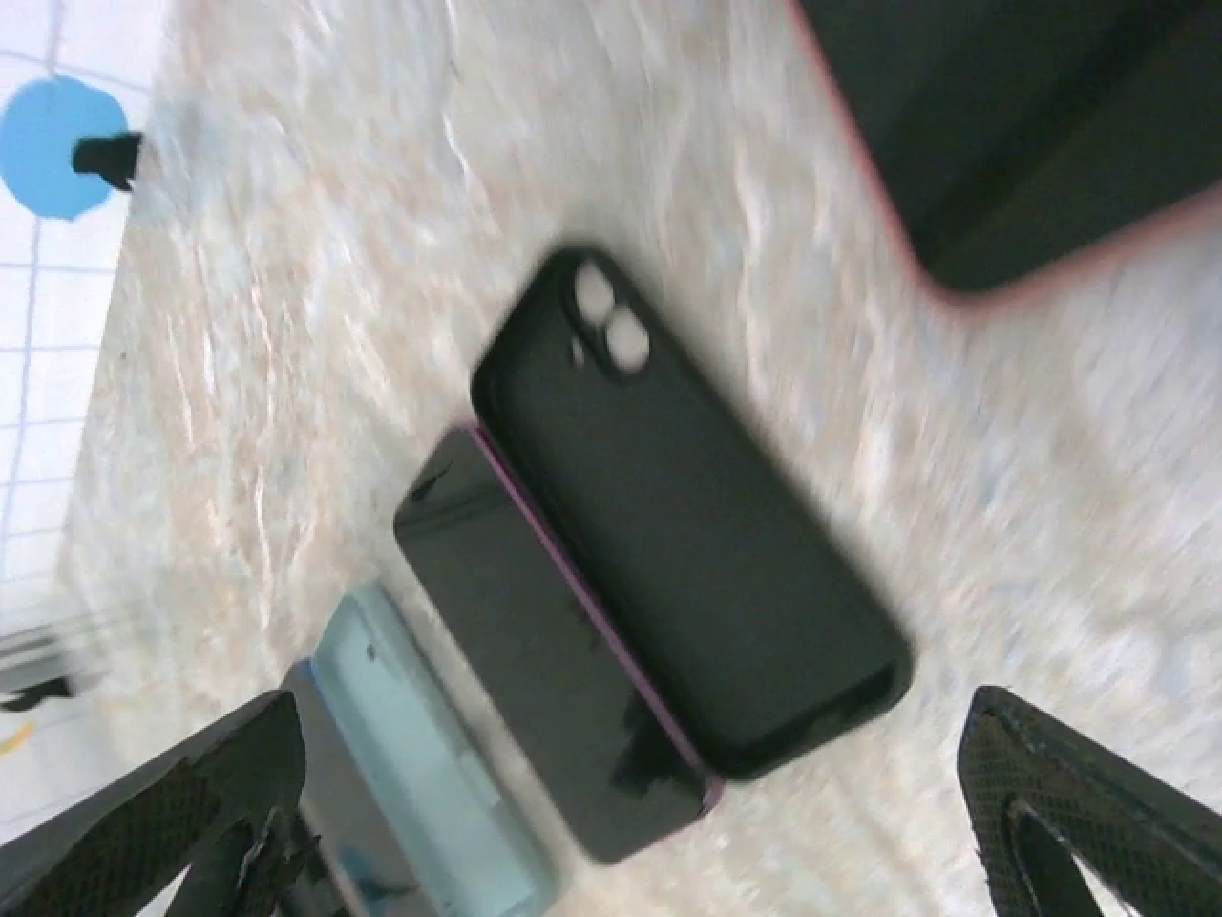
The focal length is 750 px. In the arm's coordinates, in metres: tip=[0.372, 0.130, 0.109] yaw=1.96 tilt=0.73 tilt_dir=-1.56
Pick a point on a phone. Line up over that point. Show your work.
Phone: pixel (621, 772)
Spot straight below the gripper: (917, 541)
Offset right in the picture ≈ -0.080 m
Offset up in the picture ≈ -0.088 m
Picture right, in the arm's axes = (cos(yaw), sin(yaw)) = (cos(1.96), sin(1.96)) = (-0.379, 0.925)
Picture up, in the arm's axes = (-sin(yaw), cos(yaw)) = (-0.925, -0.379)
Move = offset right × picture right + offset up × picture up = -0.080 × (-0.379, 0.925) + (-0.088) × (-0.925, -0.379) = (0.112, -0.041) m
Goal = tip + move = (0.372, 0.130) + (0.112, -0.041) = (0.484, 0.089) m
Distance to move = √(0.112² + (-0.041)²) = 0.119 m
Already lined up (within 0.02 m)? 0.119 ≥ 0.02, so no
